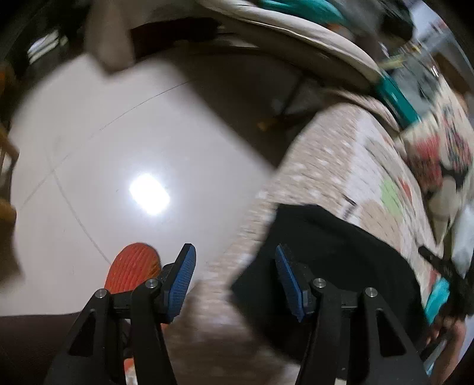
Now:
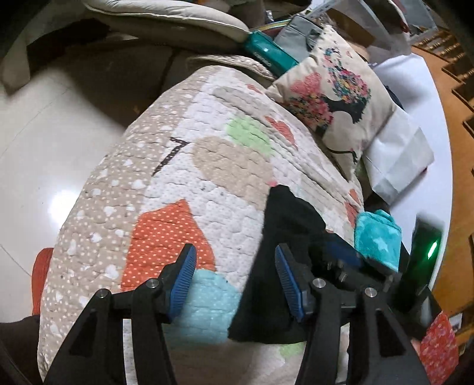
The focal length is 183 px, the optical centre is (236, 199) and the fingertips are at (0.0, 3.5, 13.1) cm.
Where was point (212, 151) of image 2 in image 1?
[372, 217]
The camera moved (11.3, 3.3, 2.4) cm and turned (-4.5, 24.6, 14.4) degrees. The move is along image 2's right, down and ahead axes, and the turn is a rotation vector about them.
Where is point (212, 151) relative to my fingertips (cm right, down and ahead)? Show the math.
Match in image 1: (372, 217)
Lens distortion: too large to triangulate
Estimated depth ~ 22.5 cm
Right of the camera ~ -3.0 cm
Down from the camera ~ -6.1 cm
From the fingertips = (right, down, depth) - fingertips = (-3.0, -6.1, 22.5) - (0.0, 3.5, 13.1) = (-3.0, -9.6, 9.4) cm
Between the fingers? no
